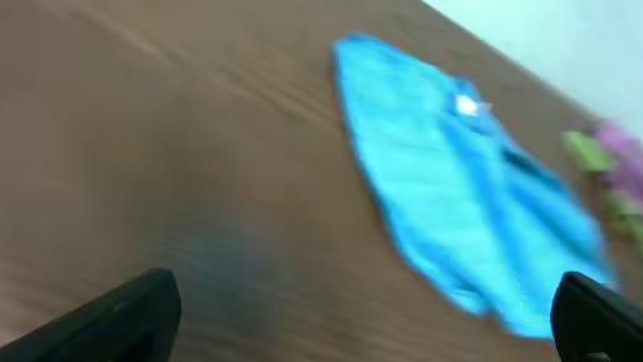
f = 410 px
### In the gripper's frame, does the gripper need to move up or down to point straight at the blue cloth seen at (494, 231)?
The gripper should go down.

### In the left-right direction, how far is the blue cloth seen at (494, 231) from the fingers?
About 12.0 centimetres right, I think.

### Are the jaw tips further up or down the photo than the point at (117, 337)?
In the photo, the jaw tips appear further up.

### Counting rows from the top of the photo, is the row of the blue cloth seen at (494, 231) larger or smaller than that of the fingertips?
The row number is smaller for the blue cloth seen at (494, 231).

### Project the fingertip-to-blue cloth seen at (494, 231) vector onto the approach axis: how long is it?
Roughly 22.7 centimetres.

